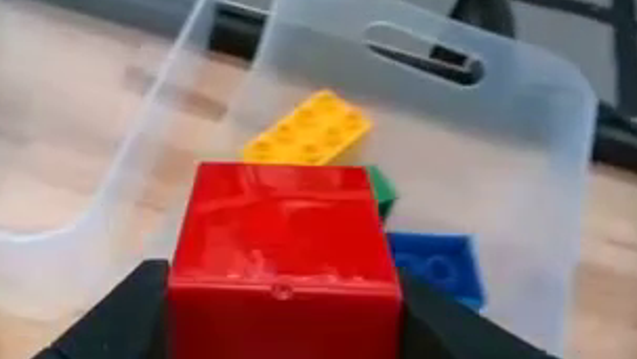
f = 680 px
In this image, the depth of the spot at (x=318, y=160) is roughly 0.330 m.
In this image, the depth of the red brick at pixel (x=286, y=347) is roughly 0.091 m.
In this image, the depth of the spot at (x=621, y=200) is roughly 0.387 m.
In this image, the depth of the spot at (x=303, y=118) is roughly 0.341 m.
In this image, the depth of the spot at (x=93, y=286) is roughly 0.286 m.
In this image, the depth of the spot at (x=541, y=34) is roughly 1.879 m.
